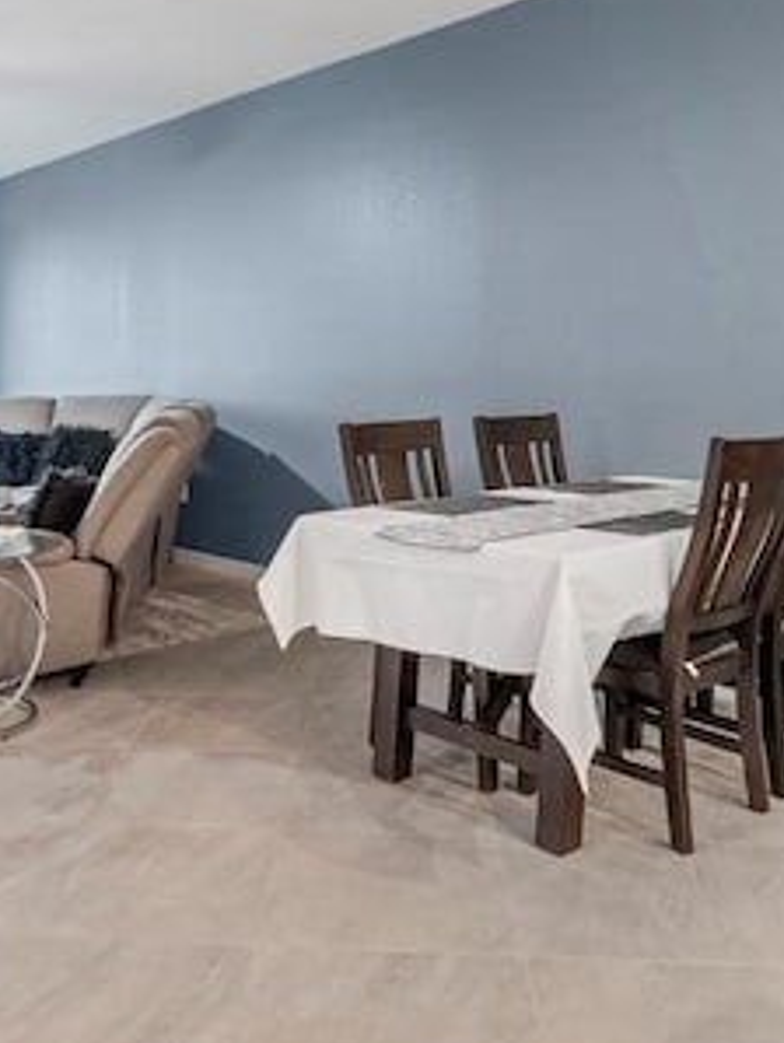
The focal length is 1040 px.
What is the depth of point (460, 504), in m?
3.049
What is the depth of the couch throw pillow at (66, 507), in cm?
390.6
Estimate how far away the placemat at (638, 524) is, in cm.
272.9
